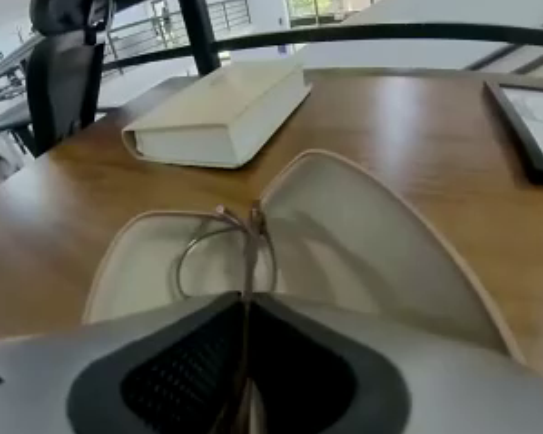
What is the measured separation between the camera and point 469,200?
0.18 m

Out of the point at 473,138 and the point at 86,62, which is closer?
the point at 473,138

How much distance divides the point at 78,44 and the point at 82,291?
58.2cm

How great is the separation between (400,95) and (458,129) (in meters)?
0.10

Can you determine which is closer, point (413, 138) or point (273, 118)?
point (413, 138)

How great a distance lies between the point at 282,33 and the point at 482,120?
438 millimetres

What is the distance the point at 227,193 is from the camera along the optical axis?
0.761ft

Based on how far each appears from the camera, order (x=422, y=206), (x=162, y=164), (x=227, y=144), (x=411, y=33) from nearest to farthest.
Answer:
(x=422, y=206) → (x=227, y=144) → (x=162, y=164) → (x=411, y=33)

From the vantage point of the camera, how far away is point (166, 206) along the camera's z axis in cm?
23.3

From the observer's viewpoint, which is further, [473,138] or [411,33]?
[411,33]

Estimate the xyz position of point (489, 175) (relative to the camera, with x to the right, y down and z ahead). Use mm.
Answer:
(176, -25, 191)

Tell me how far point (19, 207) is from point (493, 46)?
2.15 meters

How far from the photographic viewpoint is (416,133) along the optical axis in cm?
24.7

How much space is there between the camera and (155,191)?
252mm

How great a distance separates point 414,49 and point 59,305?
195.0cm

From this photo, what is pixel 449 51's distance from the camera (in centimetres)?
133.3

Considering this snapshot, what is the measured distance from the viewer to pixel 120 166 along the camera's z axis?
0.30 metres

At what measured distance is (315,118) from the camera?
0.983ft

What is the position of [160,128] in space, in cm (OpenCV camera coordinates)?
(-11.0, -8.5, 24.7)

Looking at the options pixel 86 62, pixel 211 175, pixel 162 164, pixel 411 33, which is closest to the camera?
pixel 211 175

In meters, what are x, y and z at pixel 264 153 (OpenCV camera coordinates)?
(-0.007, -0.062, 0.267)

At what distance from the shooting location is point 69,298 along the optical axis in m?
0.17

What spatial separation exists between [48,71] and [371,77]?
0.56 m
